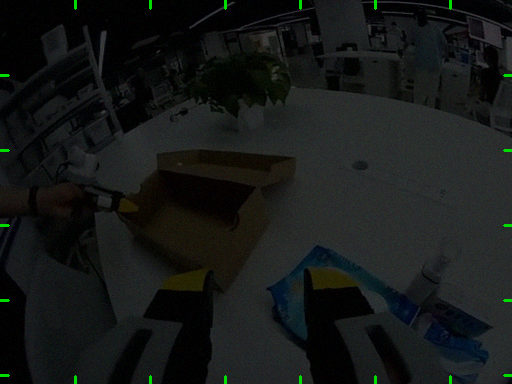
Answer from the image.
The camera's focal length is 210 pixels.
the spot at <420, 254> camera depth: 24.3 cm
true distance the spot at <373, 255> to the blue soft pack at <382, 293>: 8.6 cm
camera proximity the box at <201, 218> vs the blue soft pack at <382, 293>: The blue soft pack
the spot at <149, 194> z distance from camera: 45.2 cm
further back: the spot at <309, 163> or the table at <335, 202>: The spot at <309, 163>
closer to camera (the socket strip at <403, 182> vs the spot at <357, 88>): The socket strip at <403, 182>
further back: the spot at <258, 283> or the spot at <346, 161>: The spot at <346, 161>
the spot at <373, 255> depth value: 27.4 cm
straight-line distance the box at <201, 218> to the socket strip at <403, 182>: 44.4 cm
